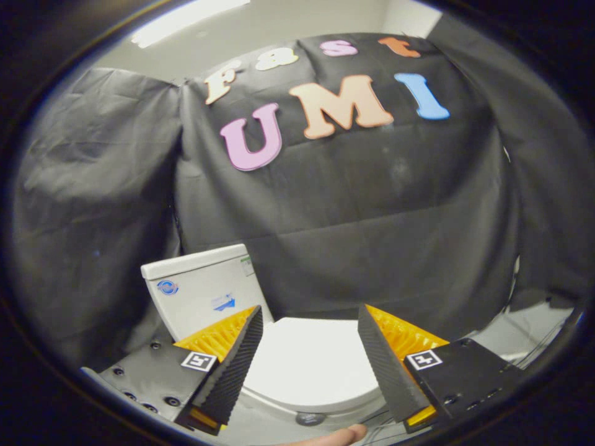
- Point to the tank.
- (202, 294)
